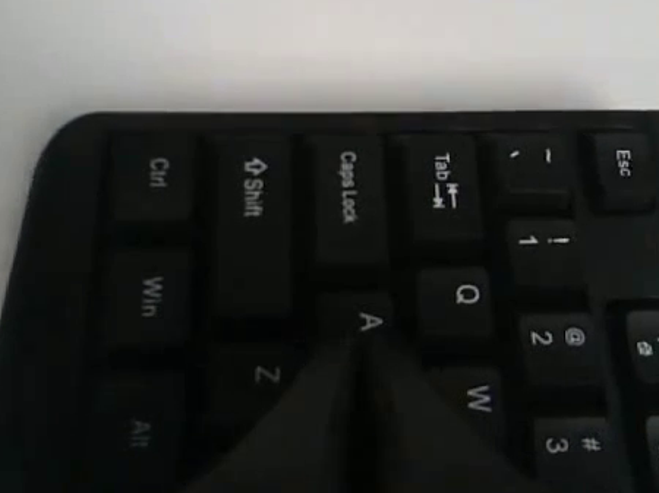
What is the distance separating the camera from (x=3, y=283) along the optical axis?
0.496 feet

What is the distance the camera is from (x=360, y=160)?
14.4cm

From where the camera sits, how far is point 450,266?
5.42 inches

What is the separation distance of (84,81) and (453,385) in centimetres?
10.7

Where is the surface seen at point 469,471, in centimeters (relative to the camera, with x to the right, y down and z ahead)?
(1.4, 2.3, 7.4)

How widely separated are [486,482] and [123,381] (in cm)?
7.7

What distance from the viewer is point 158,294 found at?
0.439 feet

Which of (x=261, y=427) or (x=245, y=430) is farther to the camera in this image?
(x=245, y=430)

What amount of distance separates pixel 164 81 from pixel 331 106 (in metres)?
0.039

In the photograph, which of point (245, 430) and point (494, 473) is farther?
point (245, 430)

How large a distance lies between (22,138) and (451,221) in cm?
9.6

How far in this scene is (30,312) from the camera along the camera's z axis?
13.6cm

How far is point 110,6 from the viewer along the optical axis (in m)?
0.174

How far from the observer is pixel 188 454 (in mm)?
126

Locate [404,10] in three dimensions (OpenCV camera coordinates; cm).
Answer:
(1.9, -5.9, 18.0)

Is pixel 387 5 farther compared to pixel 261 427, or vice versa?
pixel 387 5

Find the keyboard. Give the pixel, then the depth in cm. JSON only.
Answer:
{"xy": [199, 212], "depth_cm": 14.0}

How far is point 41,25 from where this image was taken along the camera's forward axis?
17.1 cm
